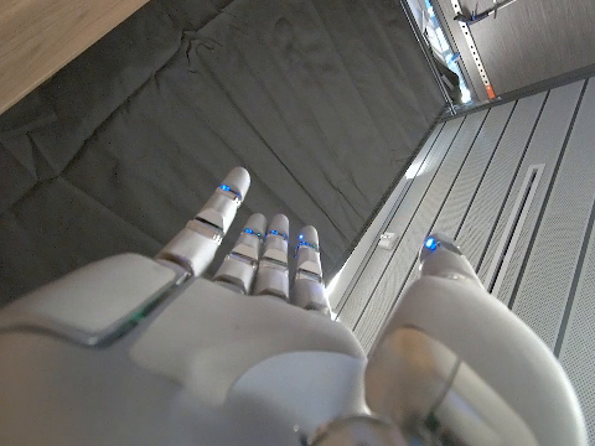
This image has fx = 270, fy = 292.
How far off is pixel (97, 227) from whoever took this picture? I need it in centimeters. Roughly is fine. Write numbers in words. sixty-six centimetres
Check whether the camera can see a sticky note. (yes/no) no
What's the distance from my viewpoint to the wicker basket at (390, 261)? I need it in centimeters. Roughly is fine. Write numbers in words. no wicker basket in this image
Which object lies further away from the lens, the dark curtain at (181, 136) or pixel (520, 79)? pixel (520, 79)
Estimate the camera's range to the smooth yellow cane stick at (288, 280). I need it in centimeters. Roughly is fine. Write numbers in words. no smooth yellow cane stick visible
